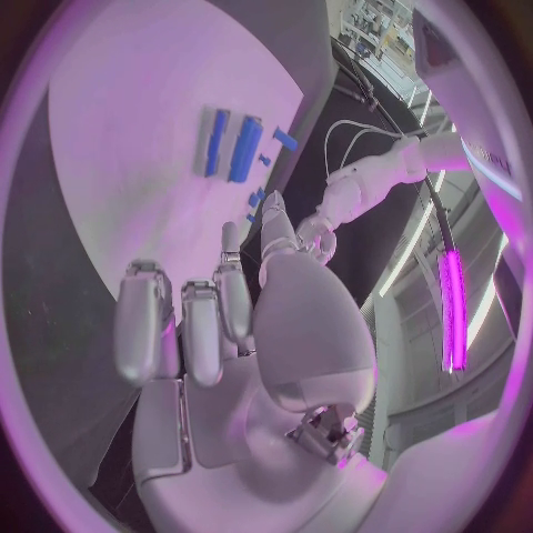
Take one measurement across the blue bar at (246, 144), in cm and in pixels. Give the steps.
Actual span ≈ 6.3 cm
Edge pixels: (234, 181), (255, 119)
Span in the image = sqrt((255 - 234)^2 + (181 - 119)^2) = 65 px
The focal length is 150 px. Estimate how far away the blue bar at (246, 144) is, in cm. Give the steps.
Depth = focal length * actual span / span in the image = 150 * 6.3 / 65 = 14.5 cm
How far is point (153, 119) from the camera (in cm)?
6.3
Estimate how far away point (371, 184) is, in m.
0.31
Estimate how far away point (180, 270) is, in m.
0.21
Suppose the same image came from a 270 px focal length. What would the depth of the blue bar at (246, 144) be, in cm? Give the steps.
Depth = focal length * actual span / span in the image = 270 * 6.3 / 65 = 26.2 cm
